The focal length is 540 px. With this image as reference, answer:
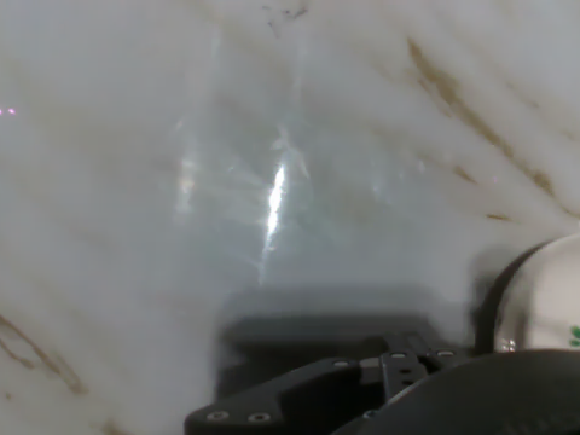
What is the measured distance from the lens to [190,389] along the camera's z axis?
0.782 feet

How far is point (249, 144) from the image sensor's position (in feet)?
0.817

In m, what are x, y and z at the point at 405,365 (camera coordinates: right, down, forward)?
(0.028, 0.035, 0.130)

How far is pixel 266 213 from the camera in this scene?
247 mm

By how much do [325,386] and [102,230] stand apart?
0.149 metres

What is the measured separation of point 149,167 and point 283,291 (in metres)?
0.082

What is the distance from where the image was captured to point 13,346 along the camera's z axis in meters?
0.236

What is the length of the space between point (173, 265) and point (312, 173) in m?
0.074

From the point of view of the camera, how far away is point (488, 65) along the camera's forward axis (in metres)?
0.257

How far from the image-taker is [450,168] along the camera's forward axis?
0.827 feet

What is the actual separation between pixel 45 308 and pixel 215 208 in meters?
0.084

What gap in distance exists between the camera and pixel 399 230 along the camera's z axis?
9.79 inches

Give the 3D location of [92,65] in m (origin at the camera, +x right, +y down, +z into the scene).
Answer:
(-0.088, -0.068, 0.249)

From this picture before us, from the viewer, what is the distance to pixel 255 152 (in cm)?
24.9

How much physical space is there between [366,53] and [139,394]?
0.183 m

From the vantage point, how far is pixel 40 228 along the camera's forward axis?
0.792ft

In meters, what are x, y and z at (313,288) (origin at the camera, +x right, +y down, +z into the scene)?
(0.011, 0.032, 0.245)

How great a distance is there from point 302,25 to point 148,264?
0.130m
